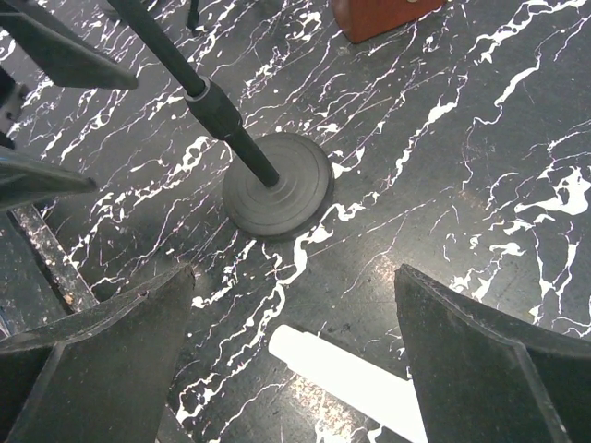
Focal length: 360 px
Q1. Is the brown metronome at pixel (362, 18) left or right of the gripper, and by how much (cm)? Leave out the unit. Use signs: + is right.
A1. 6.7

